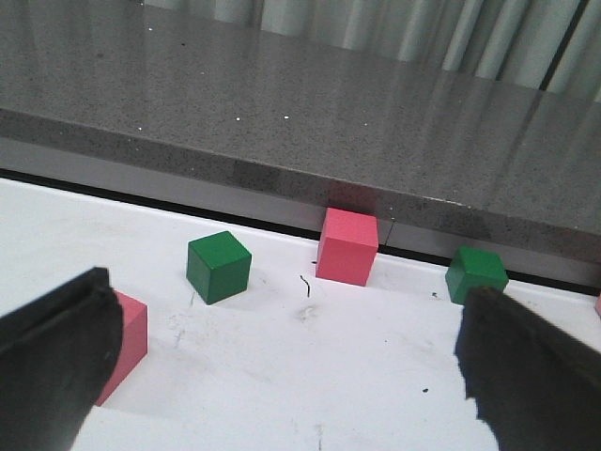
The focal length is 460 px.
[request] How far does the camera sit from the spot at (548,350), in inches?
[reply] Depth: 2.9 inches.
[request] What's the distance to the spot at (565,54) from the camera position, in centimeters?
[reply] The camera is 103.6 centimeters from the spot at (565,54).
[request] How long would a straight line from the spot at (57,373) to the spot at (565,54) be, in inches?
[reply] Approximately 47.4 inches.
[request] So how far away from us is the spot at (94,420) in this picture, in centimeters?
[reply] The depth is 35.3 centimeters.
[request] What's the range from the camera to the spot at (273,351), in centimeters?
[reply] The depth is 43.6 centimeters.
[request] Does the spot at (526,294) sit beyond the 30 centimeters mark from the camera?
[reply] yes
